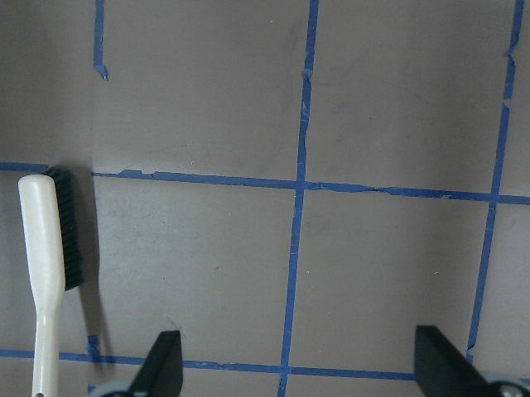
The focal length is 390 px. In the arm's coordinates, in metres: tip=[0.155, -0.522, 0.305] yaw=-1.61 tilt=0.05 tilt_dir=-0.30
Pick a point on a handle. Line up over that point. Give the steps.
Handle: pixel (36, 188)
Going straight down, the gripper lands at: (274, 229)
Error right in the image ≈ -0.252 m
Error up in the image ≈ 0.058 m
Image right, in the arm's axes = (cos(yaw), sin(yaw)) = (cos(-1.61), sin(-1.61)) = (-0.039, -0.999)
Image up, in the arm's axes = (-sin(yaw), cos(yaw)) = (0.999, -0.039)
Move = error right × image right + error up × image up = -0.252 × (-0.039, -0.999) + 0.058 × (0.999, -0.039) = (0.068, 0.249) m
New position = tip + move = (0.155, -0.522) + (0.068, 0.249) = (0.223, -0.273) m
Length of the move = √(0.068² + 0.249²) = 0.258 m
Lined up before moving (within 0.02 m)? 0.258 ≥ 0.02, so no
